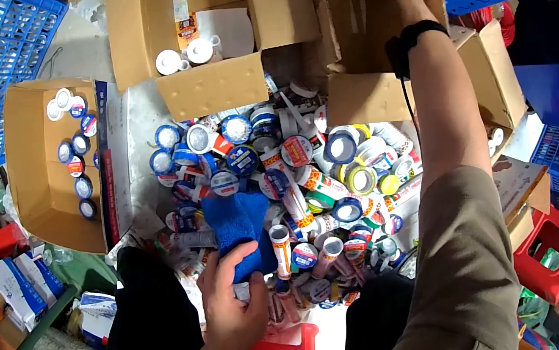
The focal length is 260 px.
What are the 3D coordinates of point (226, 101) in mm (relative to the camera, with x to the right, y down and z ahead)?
(-97, -134, 459)

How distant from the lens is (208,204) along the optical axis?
1.191 feet

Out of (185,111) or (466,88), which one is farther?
(185,111)

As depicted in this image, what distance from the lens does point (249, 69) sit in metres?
0.42

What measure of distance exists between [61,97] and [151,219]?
0.47 m

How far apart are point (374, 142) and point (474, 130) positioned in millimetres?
380

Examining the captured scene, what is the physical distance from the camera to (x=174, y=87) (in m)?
0.42

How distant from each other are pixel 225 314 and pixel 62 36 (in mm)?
900

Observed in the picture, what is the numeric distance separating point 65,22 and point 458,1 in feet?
3.82

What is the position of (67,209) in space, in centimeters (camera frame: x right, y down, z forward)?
(-71.3, 14.5, 66.9)

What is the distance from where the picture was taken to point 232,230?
0.30 metres

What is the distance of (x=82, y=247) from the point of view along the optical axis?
0.71 metres

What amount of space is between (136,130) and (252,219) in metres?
0.51

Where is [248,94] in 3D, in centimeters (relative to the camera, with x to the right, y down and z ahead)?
(-5.6, -14.6, 45.9)

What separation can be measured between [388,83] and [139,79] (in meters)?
0.47

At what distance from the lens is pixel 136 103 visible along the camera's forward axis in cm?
63.0

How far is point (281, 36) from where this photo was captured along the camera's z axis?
0.38 meters

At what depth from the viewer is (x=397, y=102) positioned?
46.6 cm

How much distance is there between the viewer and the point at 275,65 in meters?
0.61
